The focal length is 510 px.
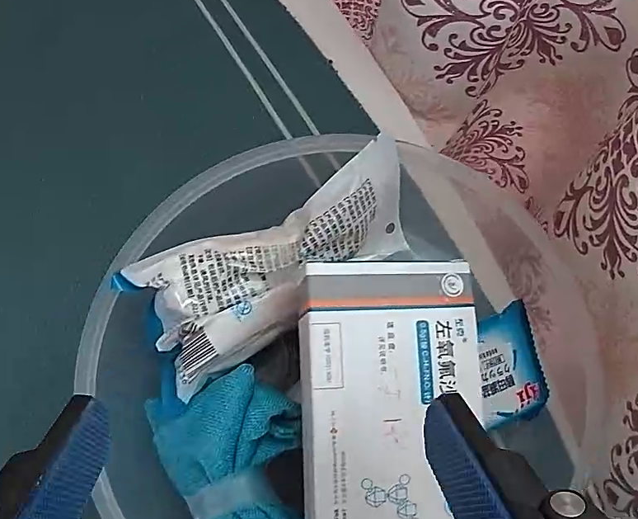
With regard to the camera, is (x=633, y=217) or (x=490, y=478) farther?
(x=633, y=217)

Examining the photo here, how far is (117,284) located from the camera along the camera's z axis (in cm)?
18.5

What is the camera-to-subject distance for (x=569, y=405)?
206mm

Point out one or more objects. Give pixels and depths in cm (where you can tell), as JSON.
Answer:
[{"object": "white medicine box", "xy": [382, 412], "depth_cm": 16.4}, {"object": "white wrapper", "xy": [259, 271], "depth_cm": 18.9}, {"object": "blue cloth", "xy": [234, 469], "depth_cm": 16.9}, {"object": "clear round bowl", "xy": [135, 255]}]

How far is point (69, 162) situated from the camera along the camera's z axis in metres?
0.247

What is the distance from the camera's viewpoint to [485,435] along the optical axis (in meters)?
0.094

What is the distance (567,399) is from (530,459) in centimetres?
3.2

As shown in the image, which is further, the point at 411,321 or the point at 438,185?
the point at 438,185

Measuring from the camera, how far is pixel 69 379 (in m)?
0.211

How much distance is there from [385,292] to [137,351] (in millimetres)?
106

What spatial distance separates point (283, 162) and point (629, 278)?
0.557ft

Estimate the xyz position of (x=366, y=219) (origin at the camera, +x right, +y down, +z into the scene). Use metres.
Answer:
(0.019, -0.016, 0.202)

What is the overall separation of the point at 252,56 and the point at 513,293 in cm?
19.3

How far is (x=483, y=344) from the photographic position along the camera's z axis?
8.21 inches

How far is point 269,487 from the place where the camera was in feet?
0.566

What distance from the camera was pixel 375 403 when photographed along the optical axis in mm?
164

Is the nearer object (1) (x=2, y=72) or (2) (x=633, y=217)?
(2) (x=633, y=217)

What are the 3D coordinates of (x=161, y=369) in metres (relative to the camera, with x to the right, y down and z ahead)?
(-0.062, 0.044, 0.191)
